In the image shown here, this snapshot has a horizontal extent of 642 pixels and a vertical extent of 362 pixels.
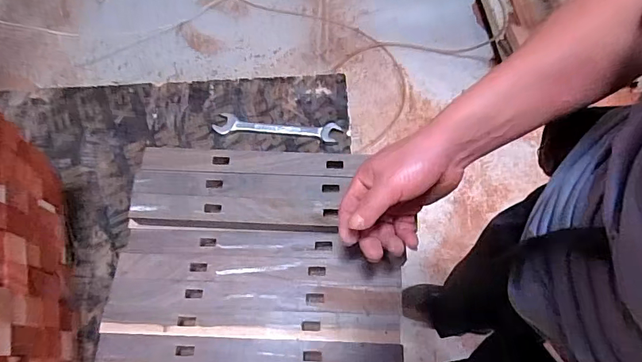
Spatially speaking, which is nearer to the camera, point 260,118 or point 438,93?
point 260,118

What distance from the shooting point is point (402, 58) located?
155.4 cm

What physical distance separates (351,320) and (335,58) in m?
1.23

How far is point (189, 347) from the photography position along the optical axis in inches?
17.90

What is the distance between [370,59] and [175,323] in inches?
50.43

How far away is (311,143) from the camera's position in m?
0.61

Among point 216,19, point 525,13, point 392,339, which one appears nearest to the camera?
point 392,339

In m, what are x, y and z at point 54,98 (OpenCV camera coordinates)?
(-0.405, -0.125, 0.645)

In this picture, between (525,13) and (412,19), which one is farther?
(412,19)

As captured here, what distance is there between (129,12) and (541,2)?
1510mm

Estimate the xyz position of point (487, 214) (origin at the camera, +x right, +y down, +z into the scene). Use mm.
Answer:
(513, 104, 1298)

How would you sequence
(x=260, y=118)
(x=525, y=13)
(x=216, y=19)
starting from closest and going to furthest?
(x=260, y=118) < (x=525, y=13) < (x=216, y=19)

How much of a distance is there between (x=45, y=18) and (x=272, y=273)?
1573 mm

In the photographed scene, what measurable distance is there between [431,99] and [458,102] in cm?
115.8

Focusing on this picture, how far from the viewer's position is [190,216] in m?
0.48

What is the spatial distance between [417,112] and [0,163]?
1226 millimetres

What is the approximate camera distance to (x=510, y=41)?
1.41 metres

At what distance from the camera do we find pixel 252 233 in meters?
0.50

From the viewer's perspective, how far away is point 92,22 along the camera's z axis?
160.0cm

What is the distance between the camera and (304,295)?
1.543 ft

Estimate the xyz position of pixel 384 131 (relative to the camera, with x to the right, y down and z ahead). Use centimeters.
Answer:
(21.5, -16.6, 142.1)

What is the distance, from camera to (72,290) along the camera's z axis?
53.8 cm

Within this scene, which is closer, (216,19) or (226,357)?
(226,357)
